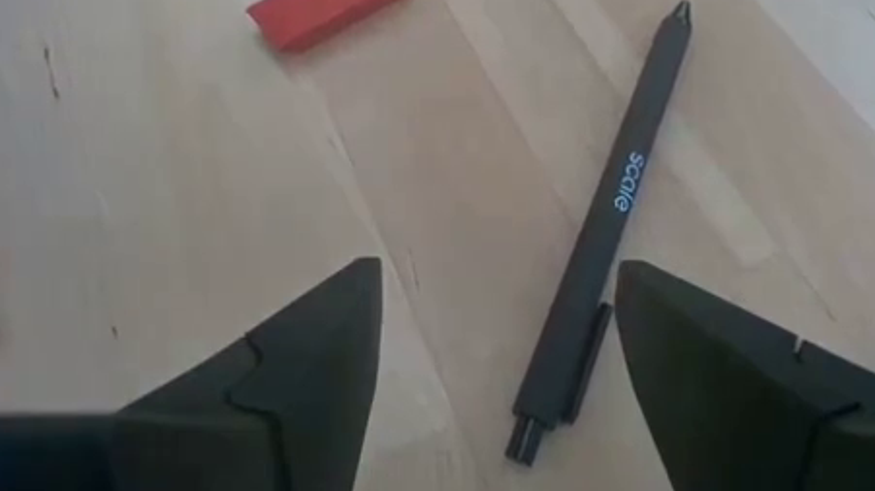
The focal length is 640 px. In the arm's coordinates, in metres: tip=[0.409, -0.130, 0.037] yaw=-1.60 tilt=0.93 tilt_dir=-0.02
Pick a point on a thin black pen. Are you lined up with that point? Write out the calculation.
Thin black pen: at (608, 231)
Where the gripper would land if lowered straight down: (497, 374)
Gap right in the image ≈ 0.028 m
Gap up in the image ≈ 0.033 m
Image right, in the arm's axes = (cos(yaw), sin(yaw)) = (cos(-1.60), sin(-1.60)) = (-0.029, -1.000)
Image up, in the arm's axes = (-sin(yaw), cos(yaw)) = (1.000, -0.029)
Move = gap right * image right + gap up * image up = 0.028 * (-0.029, -1.000) + 0.033 * (1.000, -0.029) = (0.032, -0.029) m
Target = tip + move = (0.409, -0.130) + (0.032, -0.029) = (0.441, -0.159) m
Distance to move = sqrt(0.032^2 + (-0.029)^2) = 0.043 m
Lined up (within 0.02 m)? 0.043 >= 0.02, so no
